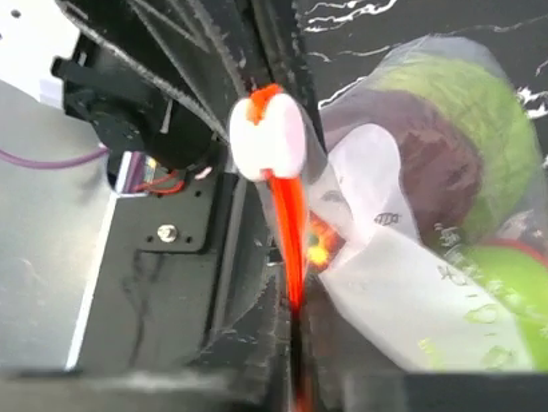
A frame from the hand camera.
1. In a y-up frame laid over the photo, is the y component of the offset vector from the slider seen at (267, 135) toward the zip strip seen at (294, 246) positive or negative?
Negative.
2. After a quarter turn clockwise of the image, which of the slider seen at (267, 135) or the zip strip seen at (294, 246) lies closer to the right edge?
The slider.
